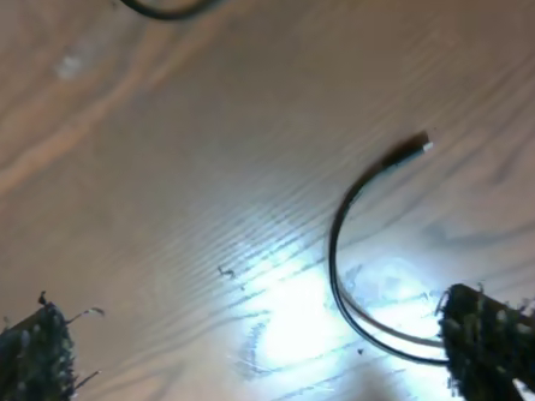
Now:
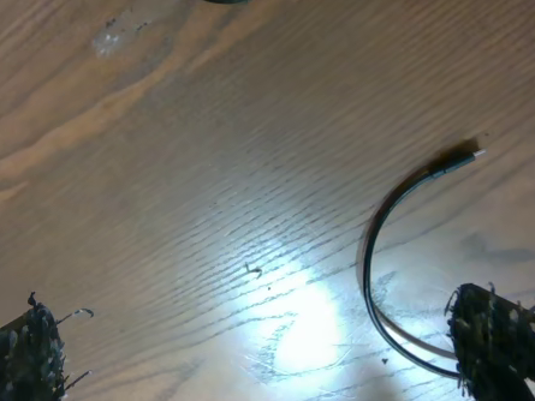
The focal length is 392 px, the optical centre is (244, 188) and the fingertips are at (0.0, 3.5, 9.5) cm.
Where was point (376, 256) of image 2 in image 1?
[340, 251]
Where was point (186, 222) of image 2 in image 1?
[159, 231]
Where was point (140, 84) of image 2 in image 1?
[103, 102]
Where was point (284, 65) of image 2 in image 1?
[236, 74]
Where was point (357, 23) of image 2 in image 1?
[301, 29]
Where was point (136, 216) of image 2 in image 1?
[111, 227]
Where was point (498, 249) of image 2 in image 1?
[458, 235]
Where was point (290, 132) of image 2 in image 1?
[248, 139]
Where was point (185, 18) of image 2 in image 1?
[139, 37]
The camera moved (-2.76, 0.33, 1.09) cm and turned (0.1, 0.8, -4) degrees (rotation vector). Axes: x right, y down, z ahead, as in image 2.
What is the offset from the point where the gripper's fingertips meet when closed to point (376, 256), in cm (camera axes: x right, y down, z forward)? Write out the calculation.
In image 1: (340, 251)
Lens distortion: small
With the camera's turn undone = (340, 251) rotated by (-0.1, -0.8, 4) degrees = (330, 258)
Shift in x = 330 − 376 = -46 px
Pixels from centre = 330 − 244 = 86 px
Depth = (focal length × move right − pixels from centre × move ahead) ÷ shift = (392 × (-2.76) − 86 × 1.09) ÷ (-46) = (-1081.92 − 93.74) ÷ (-46) = -1175.66 ÷ (-46) = 25.6 cm
Right of the camera = (x − centre x) × depth ÷ focal length = (376 − 244) × 25.6 ÷ 392 = 8.6 cm
Down from the camera = (y − centre y) × depth ÷ focal length = (256 − 188) × 25.6 ÷ 392 = 4.4 cm
Offset = (right, down, depth) − fingertips = (8.6, 4.4, 25.6) − (0.0, 3.5, 9.5) = (8.6, 0.9, 16.1) cm
Is that point where the fingertips would close? no
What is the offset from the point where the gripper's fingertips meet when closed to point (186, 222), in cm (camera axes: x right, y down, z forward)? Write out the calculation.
In image 1: (159, 231)
Lens distortion: small
With the camera's turn undone = (159, 231) rotated by (-0.1, -0.8, 4) degrees = (150, 226)
Shift in x = 150 − 186 = -36 px
Pixels from centre = 150 − 244 = -94 px
Depth = (focal length × move right − pixels from centre × move ahead) ÷ shift = (392 × (-2.76) − (-94) × 1.09) ÷ (-36) = (-1081.92 − (-102.46)) ÷ (-36) = -979.46 ÷ (-36) = 27.2 cm
Right of the camera = (x − centre x) × depth ÷ focal length = (186 − 244) × 27.2 ÷ 392 = -4.0 cm
Down from the camera = (y − centre y) × depth ÷ focal length = (222 − 188) × 27.2 ÷ 392 = 2.4 cm
Offset = (right, down, depth) − fingertips = (-4.0, 2.4, 27.2) − (0.0, 3.5, 9.5) = (-4.0, -1.1, 17.7) cm
Is that point where the fingertips would close? no
